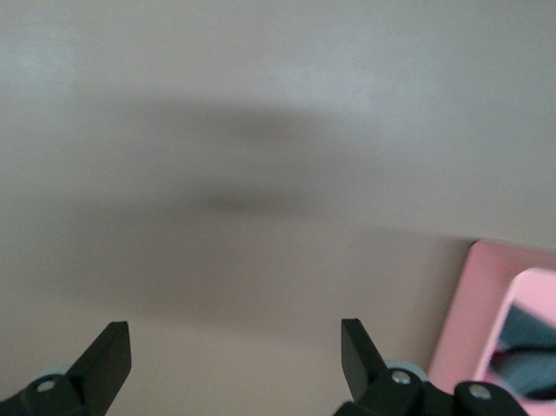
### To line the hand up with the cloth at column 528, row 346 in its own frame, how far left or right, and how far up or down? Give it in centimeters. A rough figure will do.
33 cm to the right, 15 cm down.

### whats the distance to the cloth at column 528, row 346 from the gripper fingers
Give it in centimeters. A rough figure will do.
43 cm.

